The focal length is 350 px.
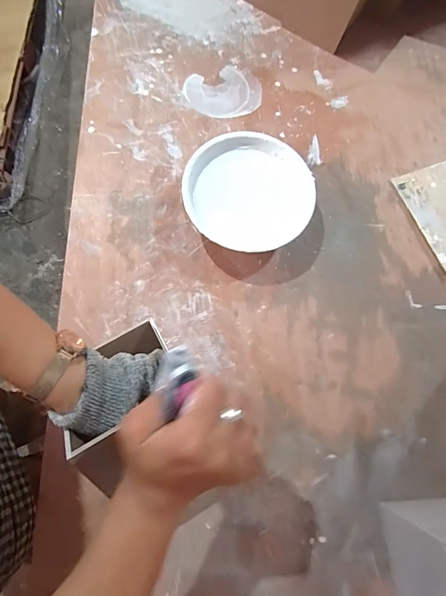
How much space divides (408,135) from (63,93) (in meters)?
1.392

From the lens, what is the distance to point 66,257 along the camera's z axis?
0.469 metres

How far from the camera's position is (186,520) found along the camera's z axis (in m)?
0.422

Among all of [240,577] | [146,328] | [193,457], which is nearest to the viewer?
[193,457]

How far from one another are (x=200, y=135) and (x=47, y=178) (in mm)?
987

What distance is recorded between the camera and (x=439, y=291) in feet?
1.706

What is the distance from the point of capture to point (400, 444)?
47.2 centimetres

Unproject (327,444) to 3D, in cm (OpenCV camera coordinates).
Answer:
(12.5, 17.6, 46.1)

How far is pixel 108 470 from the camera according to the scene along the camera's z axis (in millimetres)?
301

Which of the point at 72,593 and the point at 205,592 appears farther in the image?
the point at 205,592

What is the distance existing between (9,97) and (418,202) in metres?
1.405

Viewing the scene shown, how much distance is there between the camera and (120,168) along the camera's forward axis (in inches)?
19.74

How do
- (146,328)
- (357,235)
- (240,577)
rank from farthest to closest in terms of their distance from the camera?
(357,235) > (240,577) > (146,328)

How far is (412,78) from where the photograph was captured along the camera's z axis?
59.0 centimetres

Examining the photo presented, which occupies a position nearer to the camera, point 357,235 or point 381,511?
point 381,511

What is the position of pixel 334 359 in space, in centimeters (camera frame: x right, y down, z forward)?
(14.3, 7.6, 48.4)

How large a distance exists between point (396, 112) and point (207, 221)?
380 millimetres

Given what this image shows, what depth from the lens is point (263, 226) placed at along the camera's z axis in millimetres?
456

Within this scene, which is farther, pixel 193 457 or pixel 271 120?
pixel 271 120

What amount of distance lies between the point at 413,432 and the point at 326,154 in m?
0.402

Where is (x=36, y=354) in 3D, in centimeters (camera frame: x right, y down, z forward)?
(-15.6, 4.5, 28.1)

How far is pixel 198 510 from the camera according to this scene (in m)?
0.426

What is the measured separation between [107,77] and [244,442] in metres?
0.573
